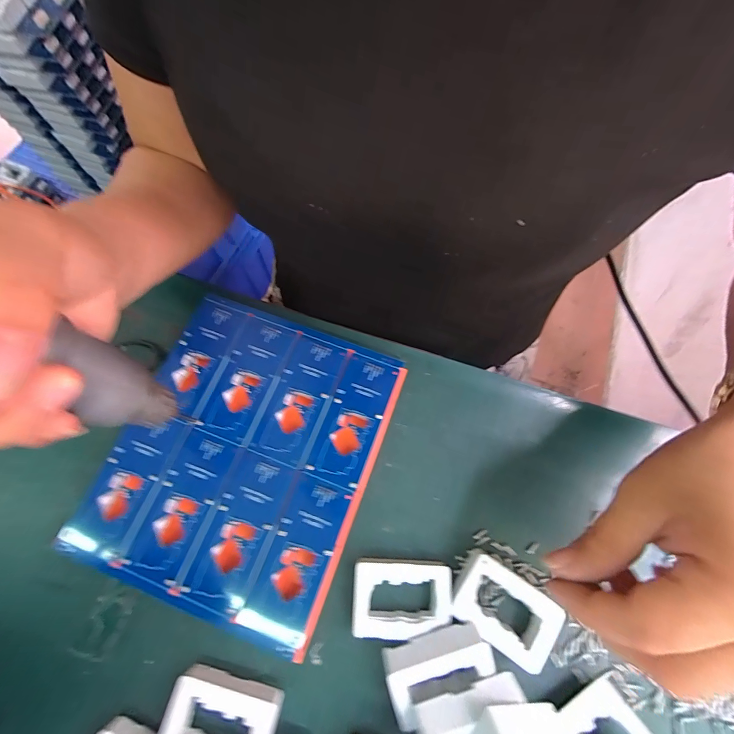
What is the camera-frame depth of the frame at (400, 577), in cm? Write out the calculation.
Edges: (352, 599), (452, 599)
Actual span across the line of sight ~ 6.1 cm
Span in pixels = 452 - 352 = 100 px
Focal length ~ 350 px
Distance = focal length * actual span / span in pixels = 350 * 6.1 / 100 = 21.4 cm
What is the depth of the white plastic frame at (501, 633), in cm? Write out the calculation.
Edges: (459, 575), (553, 647)
Actual span across the line of sight ~ 7.1 cm
Span in pixels = sqrt((553 - 459)**2 + (647 - 575)**2) = 118 px
Distance = focal length * actual span / span in pixels = 350 * 7.1 / 118 = 21.1 cm
